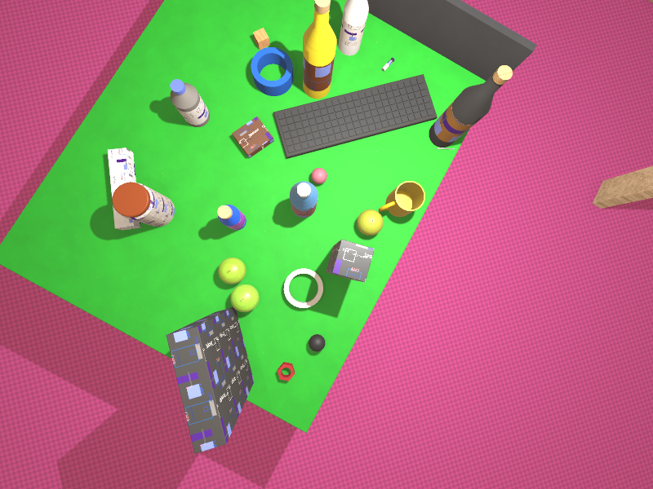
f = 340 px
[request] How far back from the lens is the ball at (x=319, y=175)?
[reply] The depth is 88.0 centimeters.
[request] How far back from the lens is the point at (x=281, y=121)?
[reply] The depth is 91.0 centimeters.
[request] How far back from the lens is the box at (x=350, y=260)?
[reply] The depth is 70.1 centimeters.
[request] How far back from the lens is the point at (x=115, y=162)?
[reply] The depth is 85.3 centimeters.
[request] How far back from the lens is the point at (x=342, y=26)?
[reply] The depth is 86.9 centimeters.
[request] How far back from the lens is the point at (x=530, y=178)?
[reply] The depth is 164.2 centimeters.
